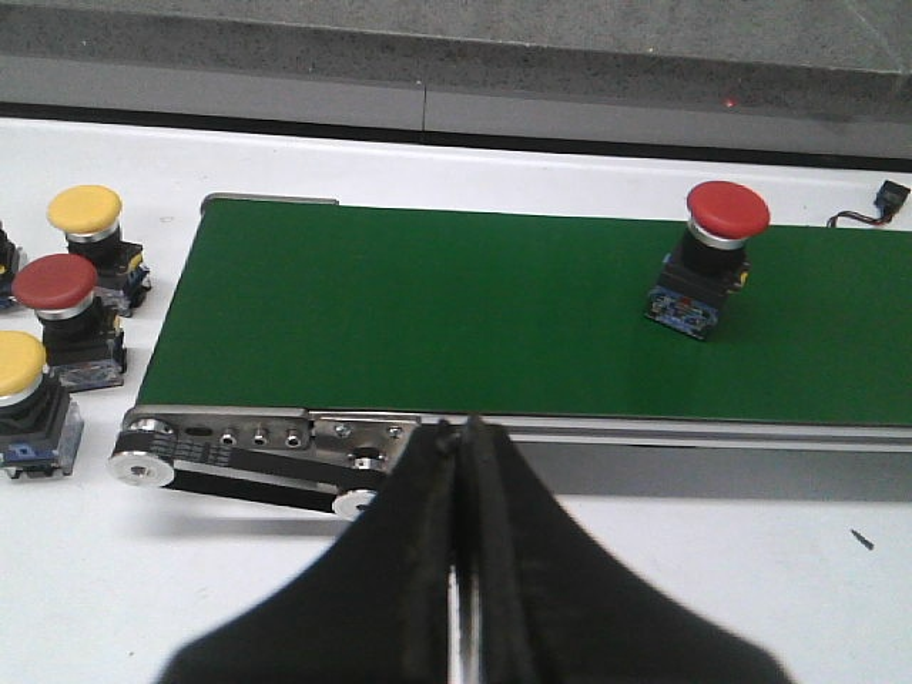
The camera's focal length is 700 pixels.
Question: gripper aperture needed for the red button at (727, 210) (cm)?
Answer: 3.6 centimetres or so.

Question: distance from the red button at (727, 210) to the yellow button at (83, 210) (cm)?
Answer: Roughly 34.0 centimetres in a straight line.

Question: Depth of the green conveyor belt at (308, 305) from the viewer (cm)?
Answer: About 36.2 centimetres from the camera.

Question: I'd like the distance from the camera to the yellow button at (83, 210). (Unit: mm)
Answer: Maybe 391 millimetres.

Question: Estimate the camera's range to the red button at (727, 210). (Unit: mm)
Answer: It's 331 millimetres away.

